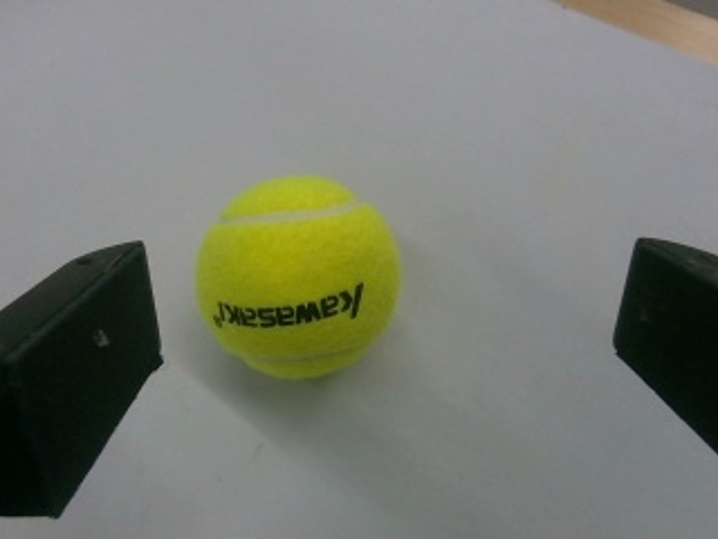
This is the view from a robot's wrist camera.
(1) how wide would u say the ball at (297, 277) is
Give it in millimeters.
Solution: 59 mm
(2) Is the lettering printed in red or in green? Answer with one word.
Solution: Black
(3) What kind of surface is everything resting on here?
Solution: It is a plain, smooth, light grey or white surface.
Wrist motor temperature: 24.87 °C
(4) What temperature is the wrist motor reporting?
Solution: 24.87 °C
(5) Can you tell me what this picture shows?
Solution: A yellow tennis ball with an upside-down brand name sits on a pale surface between two dark gripper fingers.
